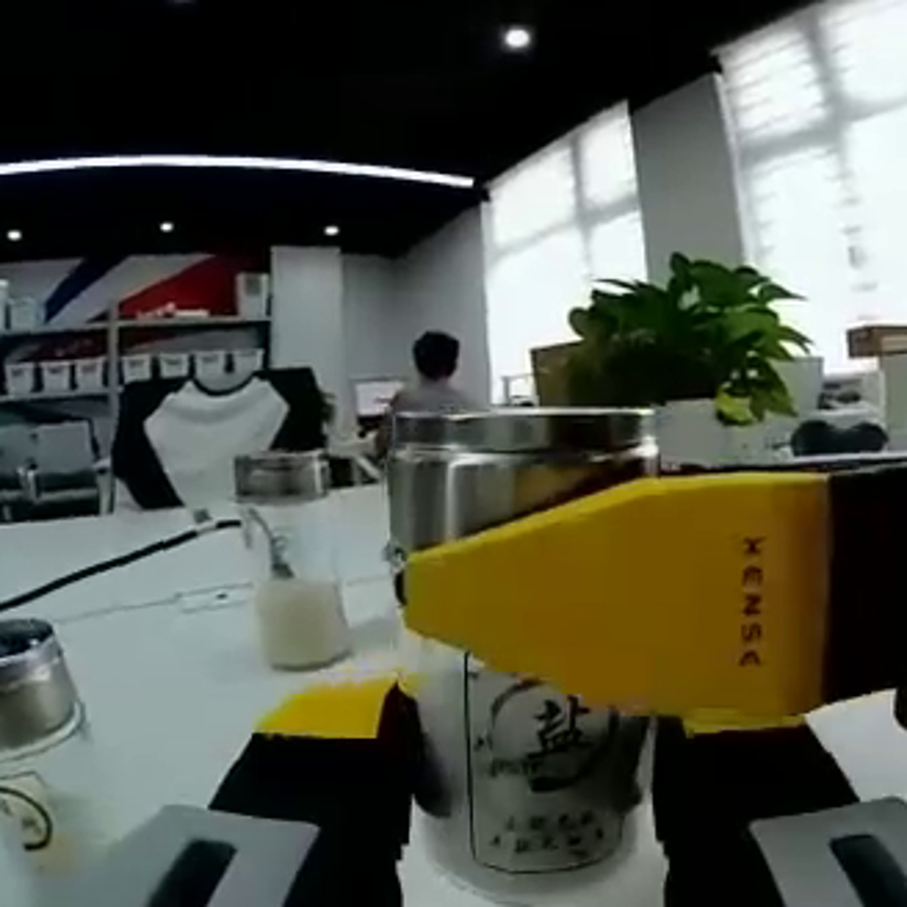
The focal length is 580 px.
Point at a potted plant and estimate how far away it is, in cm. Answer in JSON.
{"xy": [692, 344], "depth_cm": 82.5}
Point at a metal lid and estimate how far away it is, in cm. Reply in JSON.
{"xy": [269, 477], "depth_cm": 27.8}
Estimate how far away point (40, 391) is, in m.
3.396
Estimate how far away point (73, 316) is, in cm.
372.2
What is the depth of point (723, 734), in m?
0.081
